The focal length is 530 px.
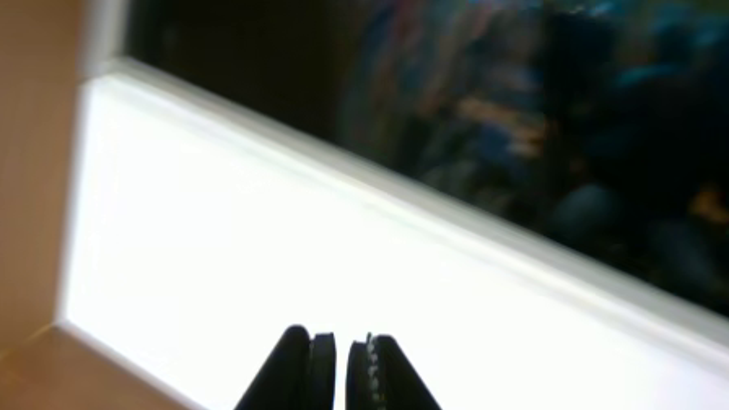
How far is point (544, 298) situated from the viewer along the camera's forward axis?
484mm

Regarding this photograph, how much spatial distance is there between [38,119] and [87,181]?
11.9 cm

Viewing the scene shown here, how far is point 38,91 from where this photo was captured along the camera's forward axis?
52.1 cm

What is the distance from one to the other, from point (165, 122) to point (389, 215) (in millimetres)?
272

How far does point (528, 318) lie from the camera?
1.621 ft

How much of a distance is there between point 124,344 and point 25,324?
12.5cm

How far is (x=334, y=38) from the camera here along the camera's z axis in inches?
23.00

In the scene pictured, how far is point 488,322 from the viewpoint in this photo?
50.9 centimetres

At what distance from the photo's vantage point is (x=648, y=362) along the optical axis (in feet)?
1.539

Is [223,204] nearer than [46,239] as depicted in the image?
Yes

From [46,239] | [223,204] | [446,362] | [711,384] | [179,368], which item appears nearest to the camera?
[711,384]

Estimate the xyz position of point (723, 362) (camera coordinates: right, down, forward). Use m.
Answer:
(0.294, 0.128, 0.453)

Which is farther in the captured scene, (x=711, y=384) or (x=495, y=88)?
(x=495, y=88)

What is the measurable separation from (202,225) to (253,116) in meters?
0.136

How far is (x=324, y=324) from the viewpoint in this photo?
576mm

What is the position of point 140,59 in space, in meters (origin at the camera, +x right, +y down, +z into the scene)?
(-0.274, -0.178, 0.624)

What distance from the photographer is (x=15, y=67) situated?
1.587 feet

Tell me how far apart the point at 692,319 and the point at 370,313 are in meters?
0.291

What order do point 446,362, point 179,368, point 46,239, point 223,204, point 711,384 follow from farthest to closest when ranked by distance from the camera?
1. point 179,368
2. point 46,239
3. point 223,204
4. point 446,362
5. point 711,384

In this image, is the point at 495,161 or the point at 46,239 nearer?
the point at 495,161

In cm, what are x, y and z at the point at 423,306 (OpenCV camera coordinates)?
(5.7, 9.9, 52.8)

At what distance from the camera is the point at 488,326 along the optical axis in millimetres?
510

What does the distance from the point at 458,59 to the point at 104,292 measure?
0.531 m
